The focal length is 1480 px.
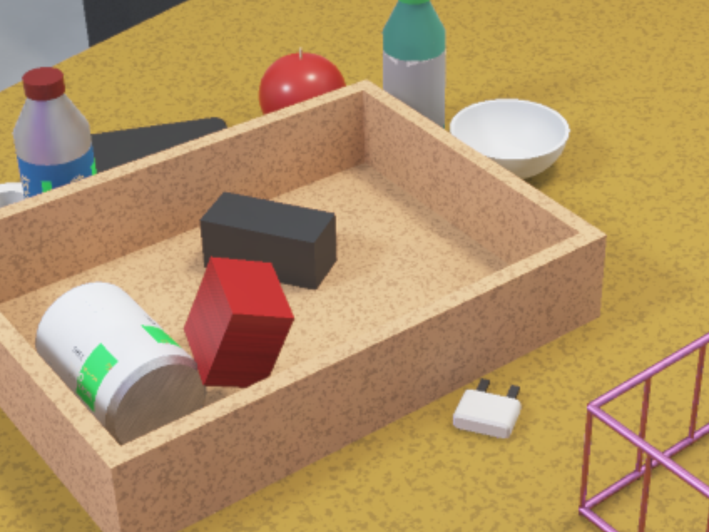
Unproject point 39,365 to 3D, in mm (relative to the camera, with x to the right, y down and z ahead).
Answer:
(-200, 63, 967)

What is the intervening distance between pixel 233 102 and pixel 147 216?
9.62 inches

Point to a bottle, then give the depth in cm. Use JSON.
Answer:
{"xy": [415, 51], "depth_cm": 126.1}

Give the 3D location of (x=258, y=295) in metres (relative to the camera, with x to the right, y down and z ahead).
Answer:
(-0.062, 0.019, 0.969)

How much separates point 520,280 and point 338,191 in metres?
0.271

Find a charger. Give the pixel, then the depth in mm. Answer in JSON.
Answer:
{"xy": [487, 410], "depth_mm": 1009}

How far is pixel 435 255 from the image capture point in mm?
1180

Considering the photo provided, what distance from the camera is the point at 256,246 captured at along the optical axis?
1.143 metres

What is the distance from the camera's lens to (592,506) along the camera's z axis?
3.096 feet

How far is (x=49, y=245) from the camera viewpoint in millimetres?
1144

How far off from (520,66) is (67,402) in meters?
0.674

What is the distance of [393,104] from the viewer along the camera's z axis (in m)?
1.235

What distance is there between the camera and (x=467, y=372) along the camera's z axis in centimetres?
104.7

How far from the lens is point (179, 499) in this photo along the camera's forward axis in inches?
36.75

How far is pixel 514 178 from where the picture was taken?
113.6cm

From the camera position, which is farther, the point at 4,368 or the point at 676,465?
the point at 4,368

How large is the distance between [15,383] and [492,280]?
12.82 inches
